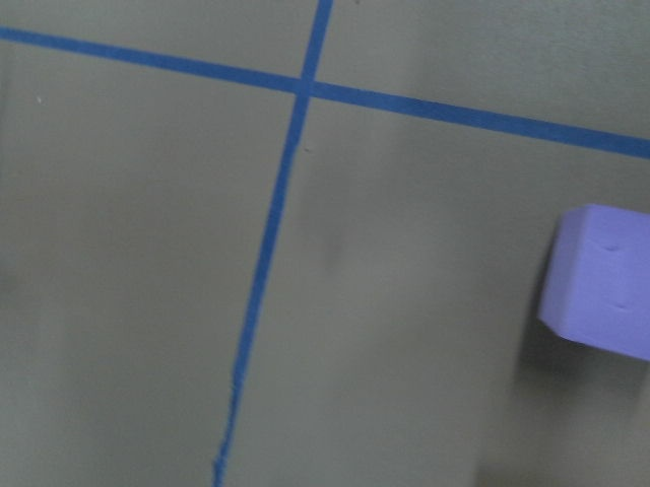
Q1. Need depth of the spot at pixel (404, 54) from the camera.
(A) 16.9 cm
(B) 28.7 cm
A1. B

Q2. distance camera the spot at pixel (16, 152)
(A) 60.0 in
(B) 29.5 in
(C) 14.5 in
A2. C

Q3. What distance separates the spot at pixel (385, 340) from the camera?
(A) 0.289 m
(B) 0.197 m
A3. A

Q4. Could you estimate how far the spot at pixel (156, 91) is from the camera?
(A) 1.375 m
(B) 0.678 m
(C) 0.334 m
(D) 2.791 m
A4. C

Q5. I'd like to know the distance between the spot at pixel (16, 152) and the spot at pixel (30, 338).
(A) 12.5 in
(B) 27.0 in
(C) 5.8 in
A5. C

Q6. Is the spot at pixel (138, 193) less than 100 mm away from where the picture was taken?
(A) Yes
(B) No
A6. B

